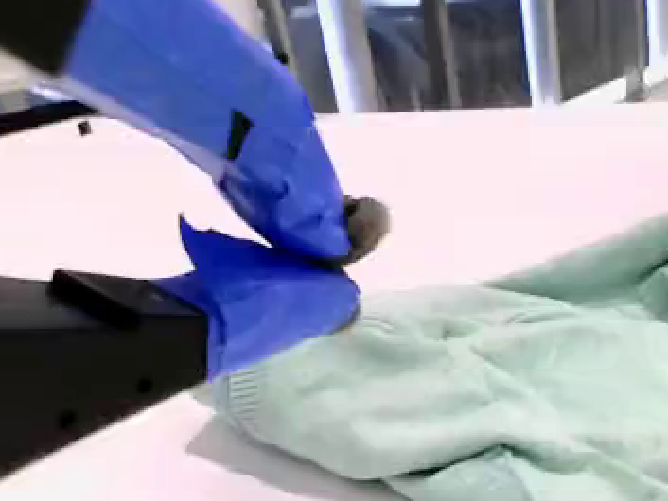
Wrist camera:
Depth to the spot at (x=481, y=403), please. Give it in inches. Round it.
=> 5 in
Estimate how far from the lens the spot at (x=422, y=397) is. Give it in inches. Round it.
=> 6 in
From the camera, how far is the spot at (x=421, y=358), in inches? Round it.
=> 6 in
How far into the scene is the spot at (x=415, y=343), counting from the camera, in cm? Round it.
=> 15 cm
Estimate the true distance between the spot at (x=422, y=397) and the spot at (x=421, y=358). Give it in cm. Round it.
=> 1 cm
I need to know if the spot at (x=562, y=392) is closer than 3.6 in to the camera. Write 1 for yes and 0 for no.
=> 0
